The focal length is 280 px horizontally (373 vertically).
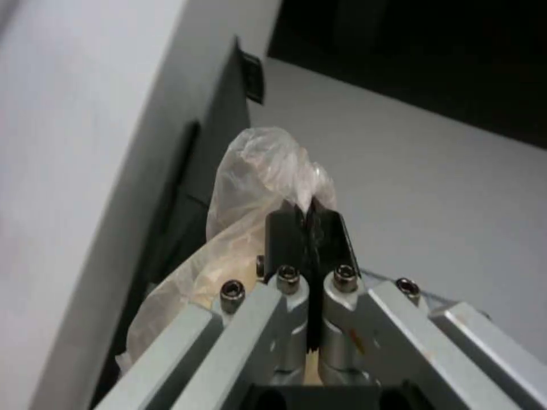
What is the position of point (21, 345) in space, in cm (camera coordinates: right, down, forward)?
(-63.4, 26.3, 69.5)

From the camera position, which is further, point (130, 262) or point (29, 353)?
point (130, 262)

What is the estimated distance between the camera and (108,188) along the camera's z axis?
2.540 feet

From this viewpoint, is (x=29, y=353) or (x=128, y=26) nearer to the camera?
(x=29, y=353)

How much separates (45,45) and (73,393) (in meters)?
0.802

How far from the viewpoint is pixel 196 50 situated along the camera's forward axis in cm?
101.4

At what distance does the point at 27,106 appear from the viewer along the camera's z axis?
32.44 inches

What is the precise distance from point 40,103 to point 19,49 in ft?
0.556

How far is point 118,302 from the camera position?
0.917 meters

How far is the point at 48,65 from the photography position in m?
0.851

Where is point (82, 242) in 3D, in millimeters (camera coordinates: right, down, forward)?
(-518, 75, 746)

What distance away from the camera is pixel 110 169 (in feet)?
2.574

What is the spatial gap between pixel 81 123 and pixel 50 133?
0.293ft

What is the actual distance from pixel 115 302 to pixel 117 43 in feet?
2.039

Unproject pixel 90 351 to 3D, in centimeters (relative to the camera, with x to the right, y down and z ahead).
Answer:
(-56.1, 33.5, 84.6)

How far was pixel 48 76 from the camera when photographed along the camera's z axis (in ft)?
2.770

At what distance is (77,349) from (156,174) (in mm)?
452

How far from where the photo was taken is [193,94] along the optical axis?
3.474 feet

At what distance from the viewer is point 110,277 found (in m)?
0.854

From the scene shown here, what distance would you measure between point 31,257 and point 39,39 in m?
0.522
